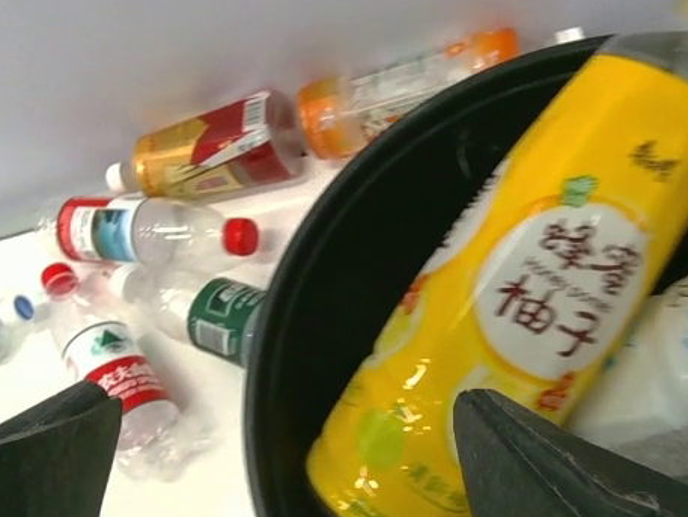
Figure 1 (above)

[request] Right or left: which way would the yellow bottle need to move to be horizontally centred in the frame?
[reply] Left.
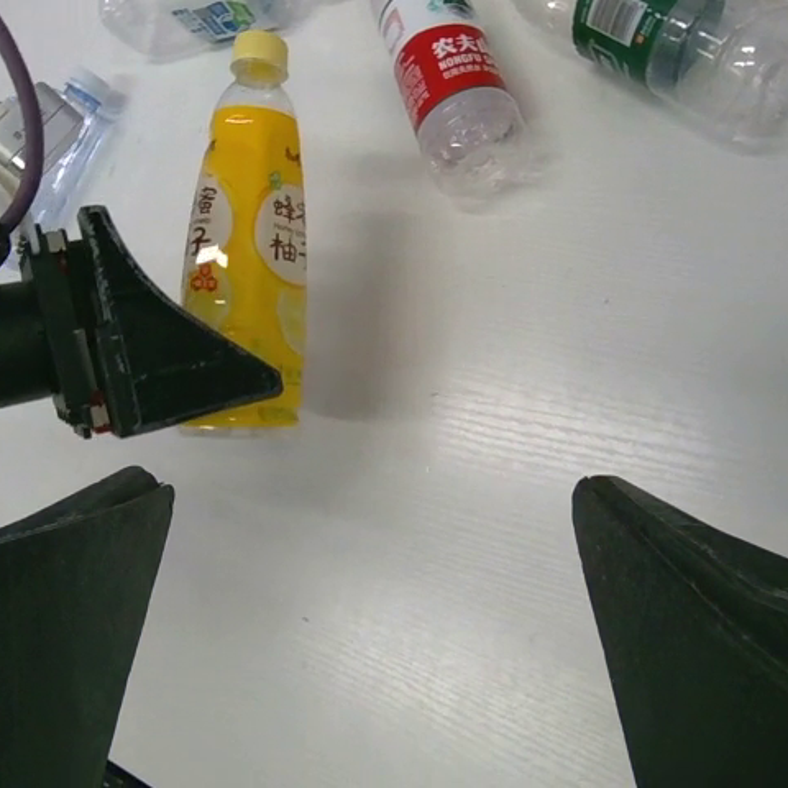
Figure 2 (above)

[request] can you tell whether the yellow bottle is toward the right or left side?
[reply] Left.
